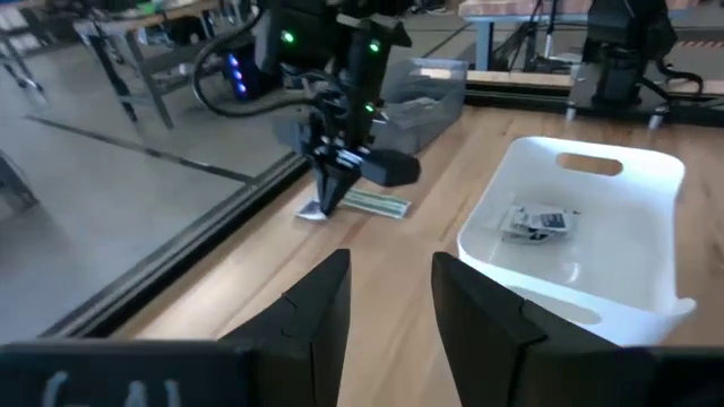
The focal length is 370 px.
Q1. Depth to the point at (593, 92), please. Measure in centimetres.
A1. roughly 57.3 centimeters

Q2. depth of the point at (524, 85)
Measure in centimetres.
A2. roughly 65.2 centimeters

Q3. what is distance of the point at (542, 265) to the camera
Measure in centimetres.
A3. roughly 33.7 centimeters

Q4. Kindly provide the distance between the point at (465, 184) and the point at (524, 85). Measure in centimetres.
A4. roughly 31.1 centimeters

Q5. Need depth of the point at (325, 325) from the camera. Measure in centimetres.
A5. roughly 6.5 centimeters

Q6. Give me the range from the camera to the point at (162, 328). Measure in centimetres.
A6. roughly 34.2 centimeters

